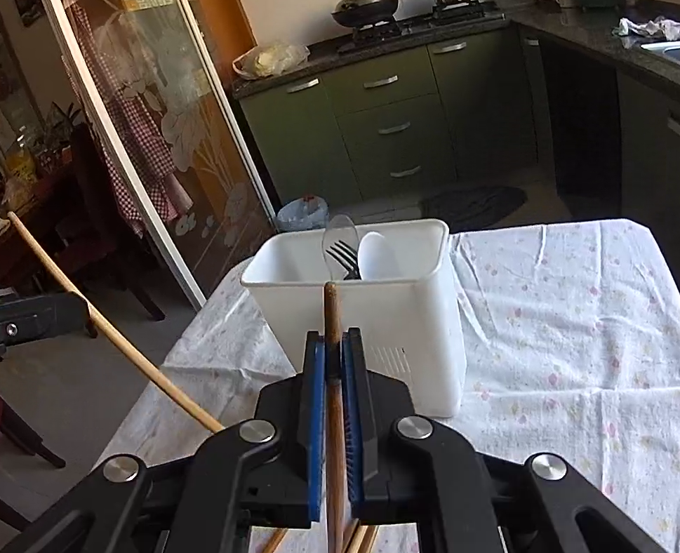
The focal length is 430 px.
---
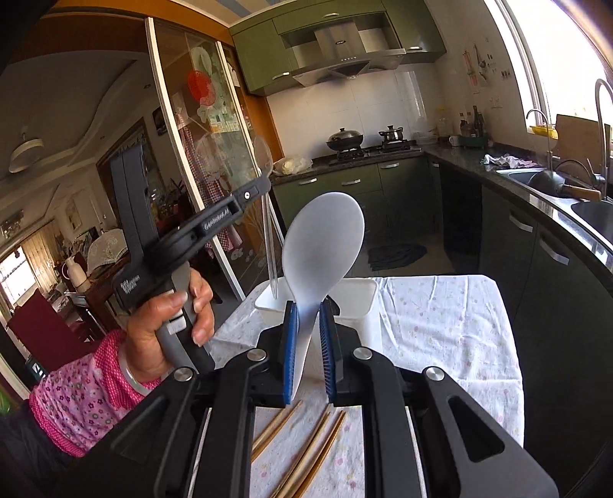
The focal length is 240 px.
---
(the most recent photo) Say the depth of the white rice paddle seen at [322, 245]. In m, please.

0.13 m

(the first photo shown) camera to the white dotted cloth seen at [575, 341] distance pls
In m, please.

0.35 m

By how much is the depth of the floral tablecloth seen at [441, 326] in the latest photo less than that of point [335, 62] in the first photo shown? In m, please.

1.32 m

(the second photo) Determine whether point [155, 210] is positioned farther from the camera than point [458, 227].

yes

